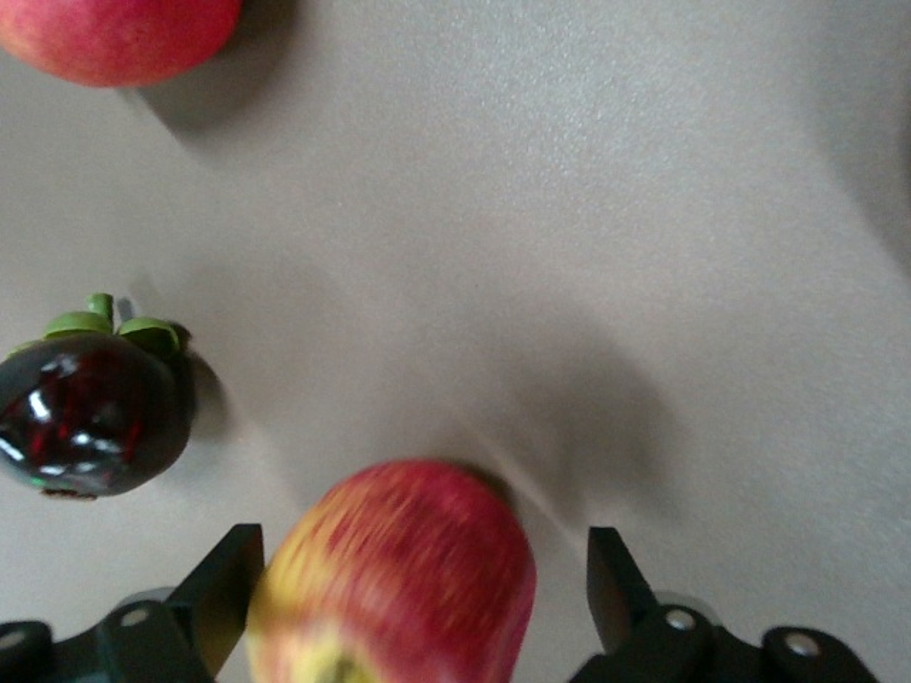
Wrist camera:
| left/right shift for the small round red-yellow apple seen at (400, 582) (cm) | left 0.2 |
